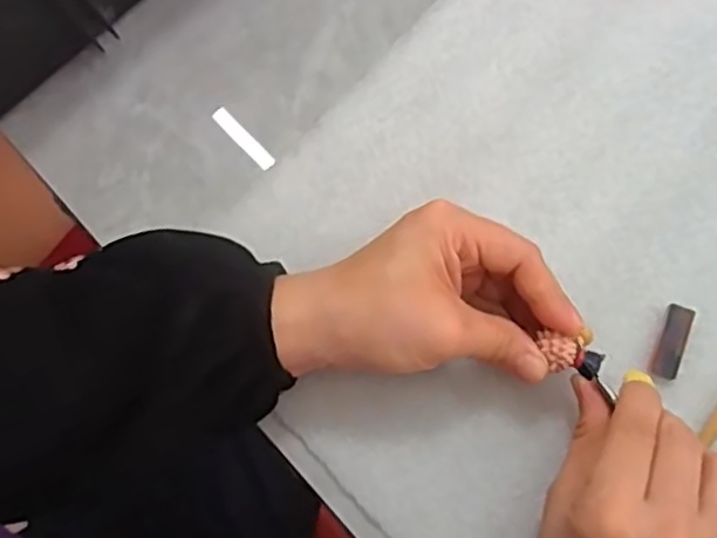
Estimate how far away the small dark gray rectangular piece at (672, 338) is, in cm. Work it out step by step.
Opposite edges: (683, 306), (660, 382)
True size ≈ 3.6 cm
Size in the image = √((683 - 660)² + (382 - 306)²) = 79 px
Focal length ≈ 760 px
Depth = focal length × true size / size in the image = 760 × 3.6 / 79 = 34.6 cm
